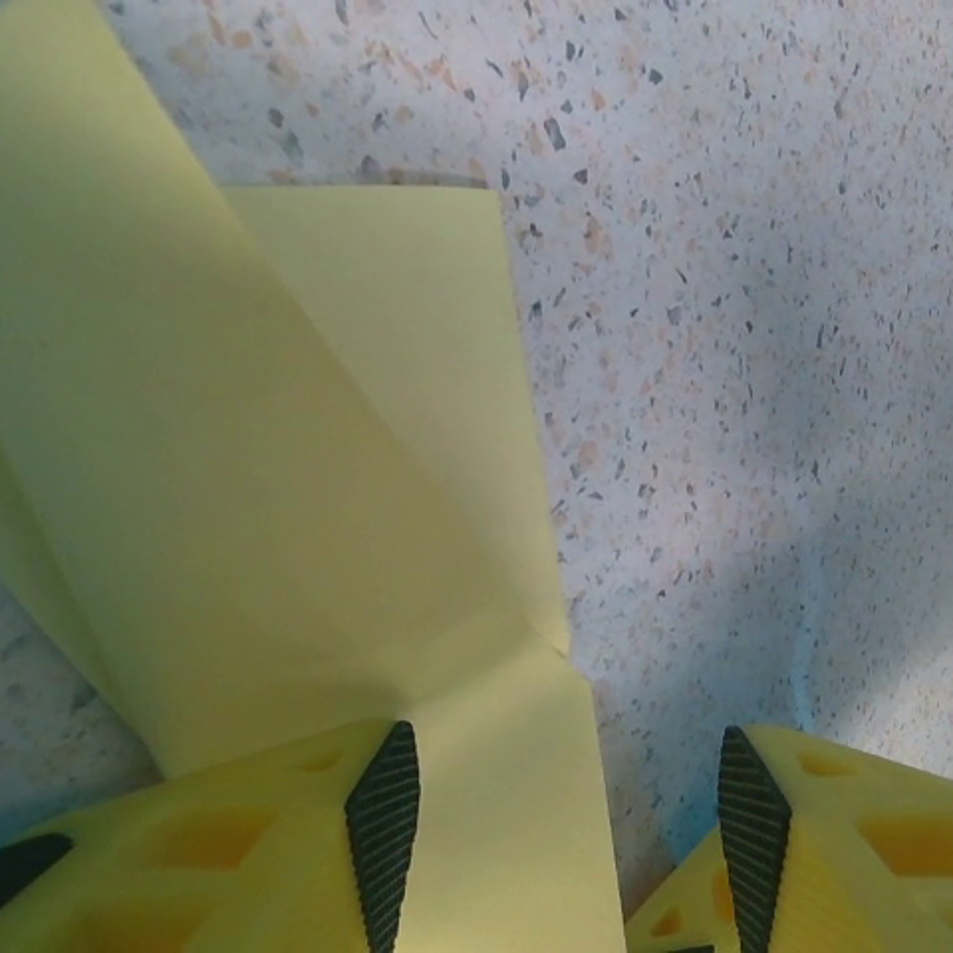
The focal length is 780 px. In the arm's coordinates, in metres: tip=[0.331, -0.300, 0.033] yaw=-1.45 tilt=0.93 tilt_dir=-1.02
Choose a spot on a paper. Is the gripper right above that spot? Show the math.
Paper: at (269, 554)
Spot straight below the gripper: (465, 716)
Offset right in the picture ≈ -0.028 m
Offset up in the picture ≈ 0.028 m
Picture right, in the arm's axes = (cos(yaw), sin(yaw)) = (cos(-1.45), sin(-1.45)) = (0.121, -0.993)
Picture up, in the arm's axes = (-sin(yaw), cos(yaw)) = (0.993, 0.121)
Move = offset right · picture right + offset up · picture up = -0.028 · (0.121, -0.993) + 0.028 · (0.993, 0.121) = (0.024, 0.031) m
New position = tip + move = (0.331, -0.300) + (0.024, 0.031) = (0.355, -0.269) m
Length of the move = √(0.024² + 0.031²) = 0.039 m
Lined up (within 0.02 m)? 0.039 ≥ 0.02, so no
